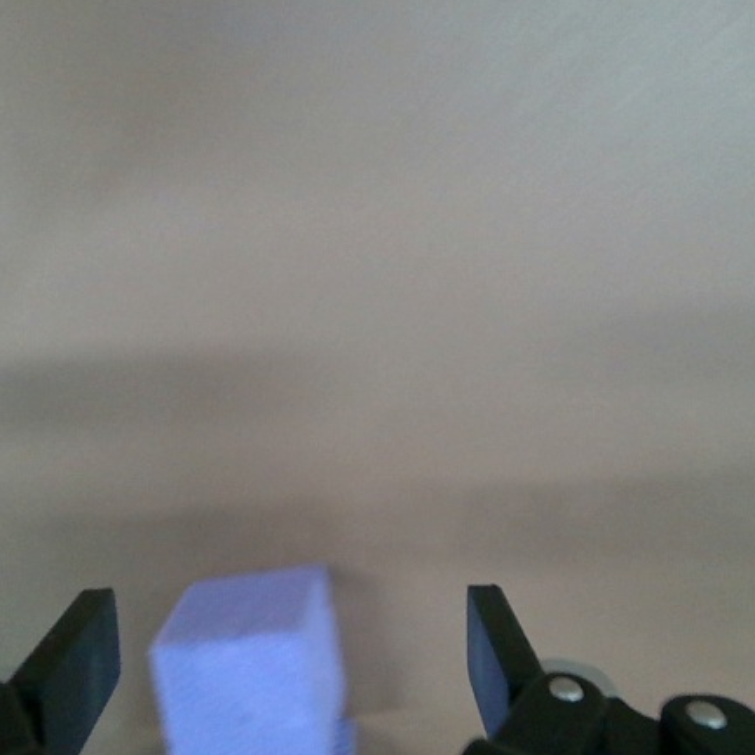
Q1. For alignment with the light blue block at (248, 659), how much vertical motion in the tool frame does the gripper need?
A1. 4.4 cm down

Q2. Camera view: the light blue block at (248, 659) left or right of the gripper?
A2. Left

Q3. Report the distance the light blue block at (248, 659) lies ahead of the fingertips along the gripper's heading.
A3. 4.9 cm

